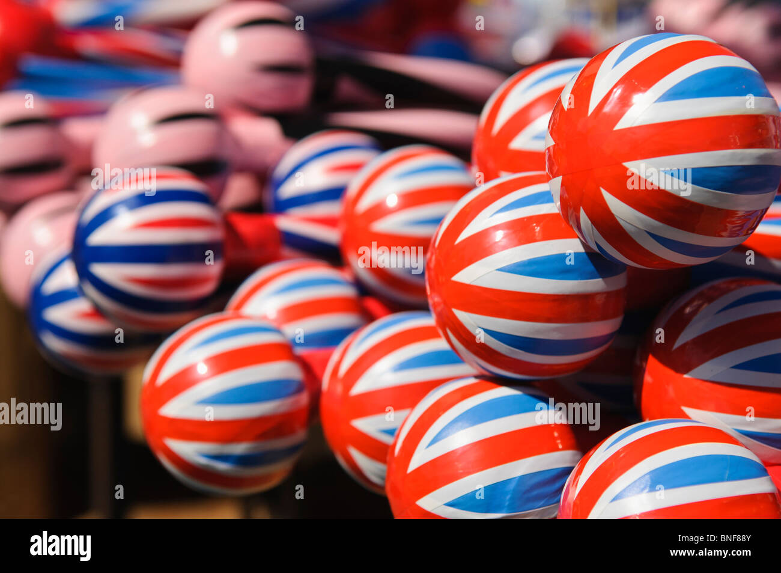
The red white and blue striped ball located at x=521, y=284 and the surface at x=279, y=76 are 0.365 m apart.
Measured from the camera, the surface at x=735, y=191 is 0.486 m away.
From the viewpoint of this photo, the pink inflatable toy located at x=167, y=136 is 0.784 m away.
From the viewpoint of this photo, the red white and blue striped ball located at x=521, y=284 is 0.540 m away.
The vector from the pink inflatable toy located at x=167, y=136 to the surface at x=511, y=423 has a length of 0.356 m.
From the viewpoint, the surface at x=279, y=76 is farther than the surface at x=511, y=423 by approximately 0.273 m.
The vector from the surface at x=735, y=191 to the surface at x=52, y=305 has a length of 0.510 m.
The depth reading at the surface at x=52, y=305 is 0.806 m.
